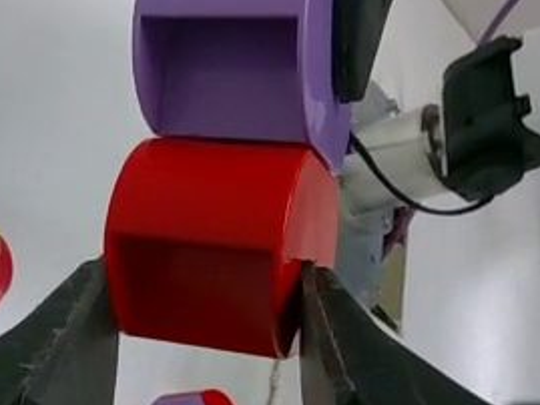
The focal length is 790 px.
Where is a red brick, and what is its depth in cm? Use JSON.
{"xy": [197, 247], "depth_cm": 12.6}
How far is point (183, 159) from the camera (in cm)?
13.4
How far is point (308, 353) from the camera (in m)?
0.126
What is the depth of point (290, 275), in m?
0.132
